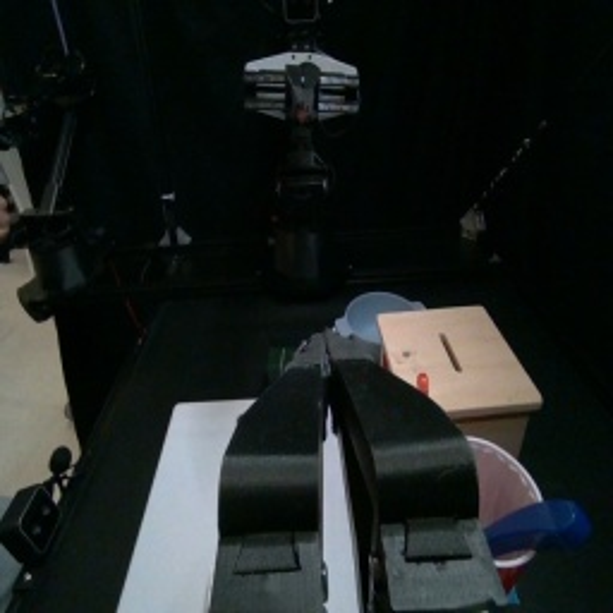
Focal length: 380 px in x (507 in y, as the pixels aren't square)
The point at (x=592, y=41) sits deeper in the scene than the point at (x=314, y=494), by 56.1 centimeters.
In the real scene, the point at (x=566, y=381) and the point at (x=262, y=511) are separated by 71.6 centimeters, point to point.
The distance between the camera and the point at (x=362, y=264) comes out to 92.6 centimeters.
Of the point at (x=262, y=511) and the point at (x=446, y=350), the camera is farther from the point at (x=446, y=350).
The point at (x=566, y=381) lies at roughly 62.9 centimeters from the camera.
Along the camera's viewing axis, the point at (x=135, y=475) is 50.3 centimeters out.
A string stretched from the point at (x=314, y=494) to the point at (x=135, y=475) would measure 51.3 centimeters.
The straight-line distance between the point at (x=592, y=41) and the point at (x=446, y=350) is 49.6 centimeters.
